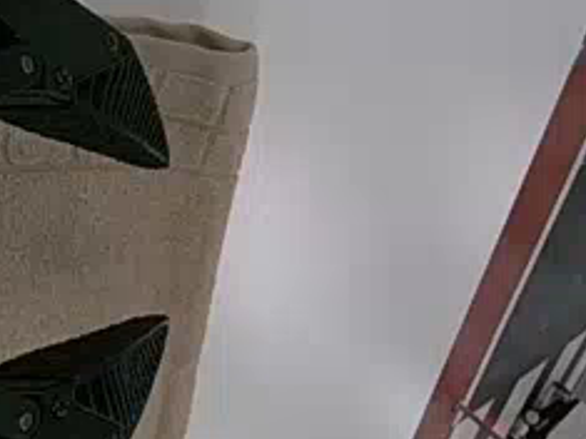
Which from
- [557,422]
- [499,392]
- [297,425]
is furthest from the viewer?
[557,422]

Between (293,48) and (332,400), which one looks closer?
(293,48)

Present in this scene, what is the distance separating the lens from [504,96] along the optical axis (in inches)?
18.62

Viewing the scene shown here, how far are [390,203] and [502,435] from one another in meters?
5.29

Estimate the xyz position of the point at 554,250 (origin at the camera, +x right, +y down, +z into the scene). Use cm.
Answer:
(170.3, 20.0, 332.3)

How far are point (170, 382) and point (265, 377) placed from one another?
10.6cm

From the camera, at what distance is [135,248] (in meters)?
0.30

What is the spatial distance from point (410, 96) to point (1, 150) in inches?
10.42

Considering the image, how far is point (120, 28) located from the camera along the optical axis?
9.62 inches

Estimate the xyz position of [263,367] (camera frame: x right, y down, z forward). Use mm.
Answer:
(-23, 123, 448)

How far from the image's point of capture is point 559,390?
5.33 meters

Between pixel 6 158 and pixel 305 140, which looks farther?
pixel 305 140

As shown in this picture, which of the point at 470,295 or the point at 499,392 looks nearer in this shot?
the point at 470,295

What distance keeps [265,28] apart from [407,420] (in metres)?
0.60

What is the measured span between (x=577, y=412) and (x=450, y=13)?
5.67 metres

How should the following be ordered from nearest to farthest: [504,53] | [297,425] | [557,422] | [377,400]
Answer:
[504,53] → [297,425] → [377,400] → [557,422]

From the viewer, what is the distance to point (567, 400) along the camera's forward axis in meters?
5.20

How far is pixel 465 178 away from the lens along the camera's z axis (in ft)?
1.65

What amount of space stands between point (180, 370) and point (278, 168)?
0.15m

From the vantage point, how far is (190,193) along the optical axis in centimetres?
30.7

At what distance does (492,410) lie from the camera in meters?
4.21

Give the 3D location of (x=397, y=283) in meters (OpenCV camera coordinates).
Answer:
(0.103, 0.062, 0.517)

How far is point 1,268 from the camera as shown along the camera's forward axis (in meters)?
0.27
